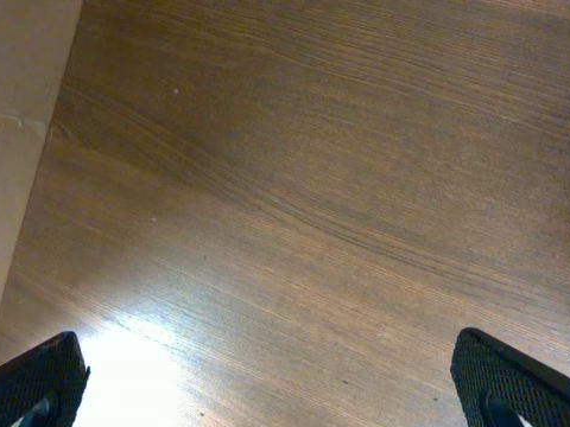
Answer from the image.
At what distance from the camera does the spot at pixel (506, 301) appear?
14.9 in.

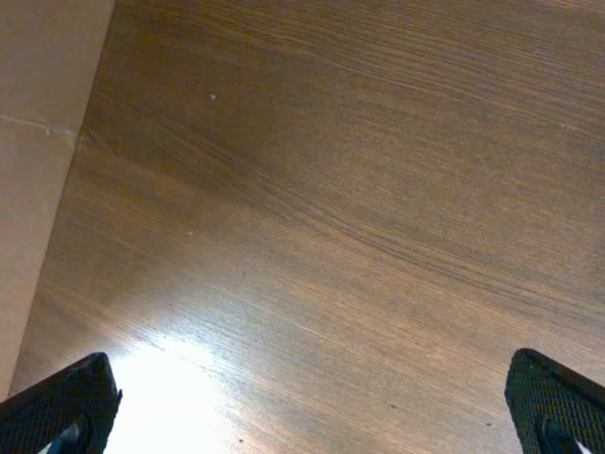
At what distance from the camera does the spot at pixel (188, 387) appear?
19.4 in.

